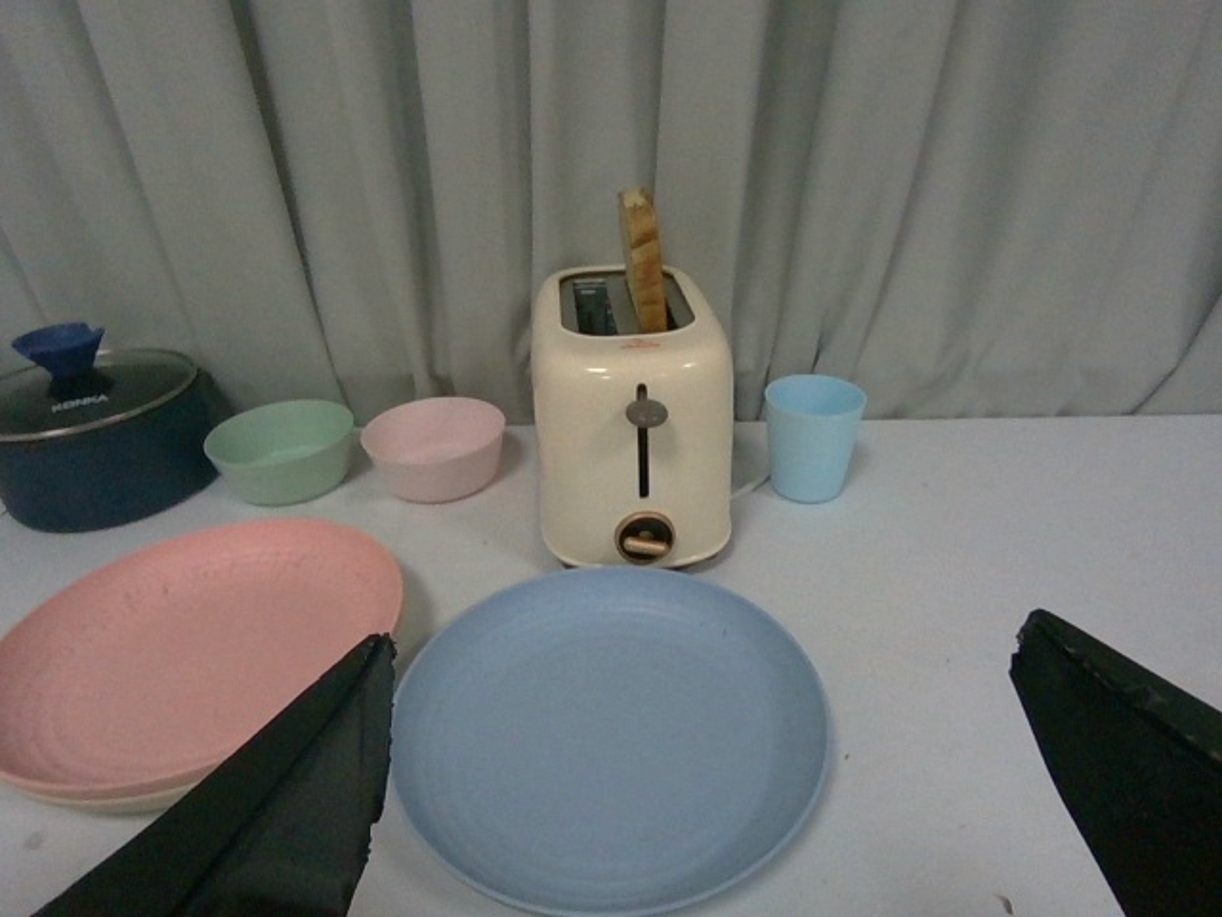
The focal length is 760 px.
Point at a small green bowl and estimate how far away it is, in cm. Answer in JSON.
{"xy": [298, 463], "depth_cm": 60.0}
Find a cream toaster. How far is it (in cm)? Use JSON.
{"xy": [634, 405], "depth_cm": 44.5}
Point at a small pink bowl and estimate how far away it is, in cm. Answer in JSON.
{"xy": [443, 438], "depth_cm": 67.4}
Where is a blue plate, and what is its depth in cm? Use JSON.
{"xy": [608, 734], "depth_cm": 40.6}
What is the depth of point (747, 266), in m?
0.627
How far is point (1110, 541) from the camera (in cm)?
55.2
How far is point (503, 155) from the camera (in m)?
0.583
